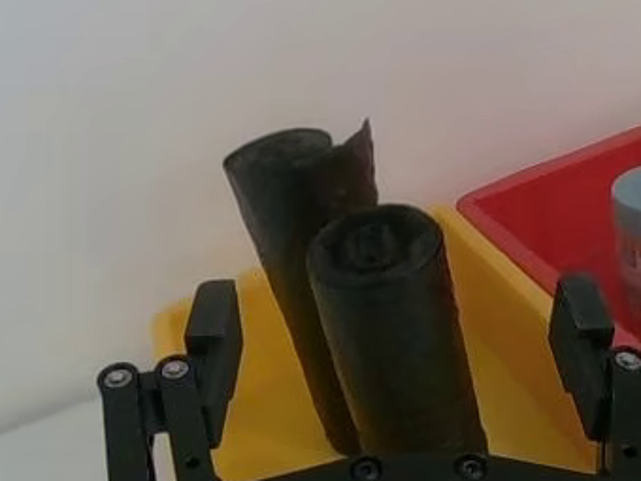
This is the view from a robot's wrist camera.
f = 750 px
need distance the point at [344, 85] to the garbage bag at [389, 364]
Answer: 27.1 cm
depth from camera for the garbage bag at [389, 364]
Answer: 22.3 cm
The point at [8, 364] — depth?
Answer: 47.6 cm
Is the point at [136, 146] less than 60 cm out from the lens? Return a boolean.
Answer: true
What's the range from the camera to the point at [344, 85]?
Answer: 45.9 cm
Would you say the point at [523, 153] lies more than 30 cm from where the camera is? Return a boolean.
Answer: true
